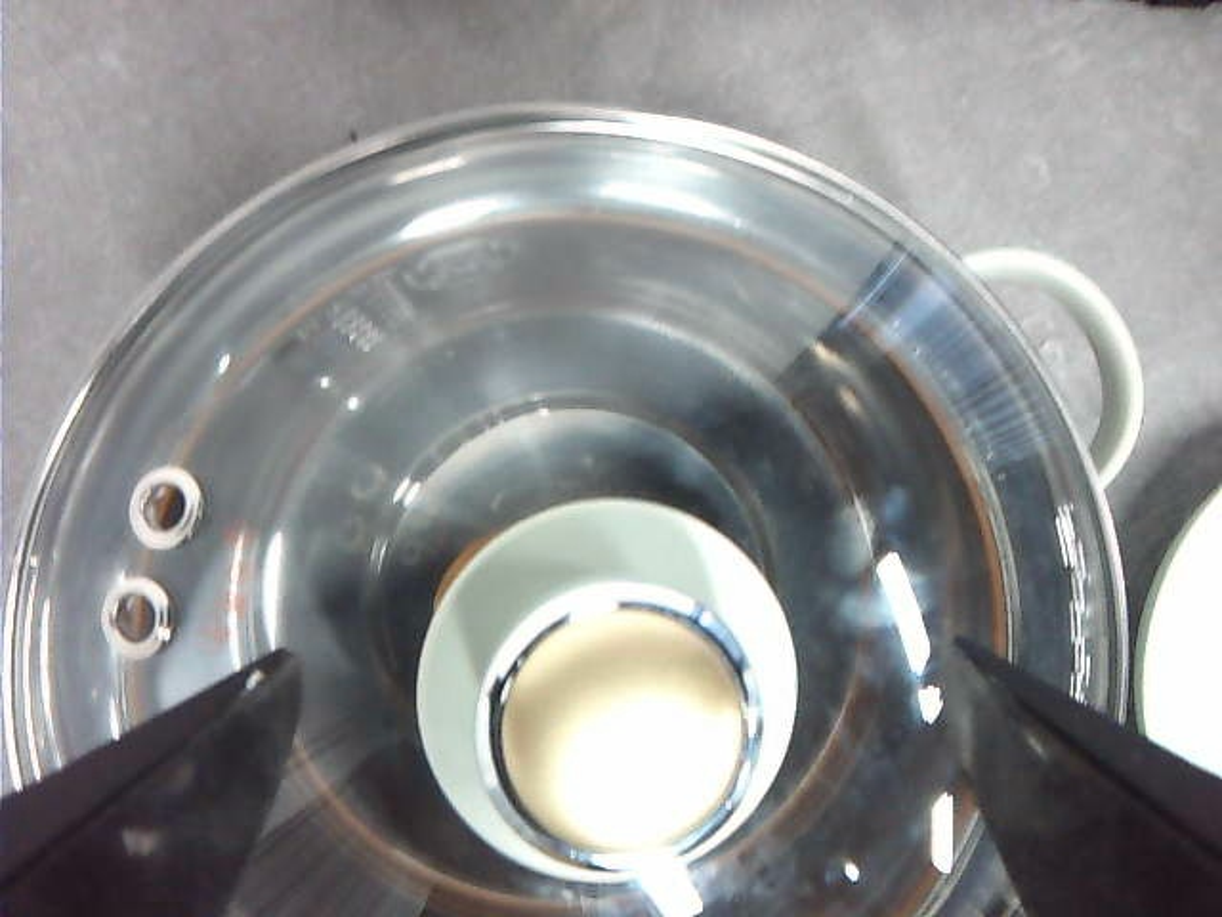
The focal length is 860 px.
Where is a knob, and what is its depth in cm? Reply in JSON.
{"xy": [613, 705], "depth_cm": 13.5}
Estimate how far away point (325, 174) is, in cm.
18.3
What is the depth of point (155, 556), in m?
0.195
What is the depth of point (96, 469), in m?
0.182
